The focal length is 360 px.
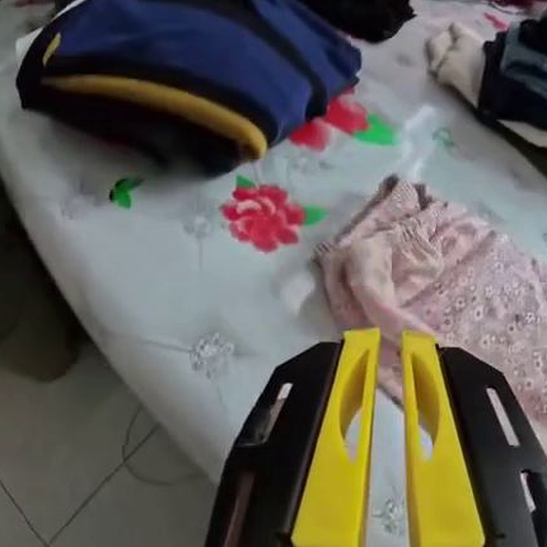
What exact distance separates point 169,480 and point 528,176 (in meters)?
1.080

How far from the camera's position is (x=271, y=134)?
0.989 ft

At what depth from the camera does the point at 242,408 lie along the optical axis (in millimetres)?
247

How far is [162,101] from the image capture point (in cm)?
27.6

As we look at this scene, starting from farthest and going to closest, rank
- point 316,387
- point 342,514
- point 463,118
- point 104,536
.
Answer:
point 104,536
point 463,118
point 316,387
point 342,514

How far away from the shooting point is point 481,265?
32.0 centimetres

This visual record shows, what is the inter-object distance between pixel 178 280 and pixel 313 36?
334 mm

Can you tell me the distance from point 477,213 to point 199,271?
1.079ft

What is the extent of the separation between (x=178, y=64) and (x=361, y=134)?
234mm

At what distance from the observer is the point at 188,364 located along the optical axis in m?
0.261

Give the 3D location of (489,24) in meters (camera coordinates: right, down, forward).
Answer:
(0.578, -0.816, 0.844)

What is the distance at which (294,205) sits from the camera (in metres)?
0.350

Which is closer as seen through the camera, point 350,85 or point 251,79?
point 251,79

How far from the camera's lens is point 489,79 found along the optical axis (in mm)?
467

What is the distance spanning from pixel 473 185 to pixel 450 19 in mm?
685

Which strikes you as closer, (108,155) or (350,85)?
(108,155)

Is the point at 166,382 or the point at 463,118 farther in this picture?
the point at 463,118

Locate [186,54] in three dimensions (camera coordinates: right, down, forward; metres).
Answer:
(-0.085, -0.184, 0.284)

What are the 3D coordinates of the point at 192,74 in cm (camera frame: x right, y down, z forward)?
(-7.5, -16.1, 28.0)

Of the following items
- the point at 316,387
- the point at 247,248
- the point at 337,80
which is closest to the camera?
the point at 316,387

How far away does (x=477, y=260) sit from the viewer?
12.71 inches

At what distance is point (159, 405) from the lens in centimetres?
26.4

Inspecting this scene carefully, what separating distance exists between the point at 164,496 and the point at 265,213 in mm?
874
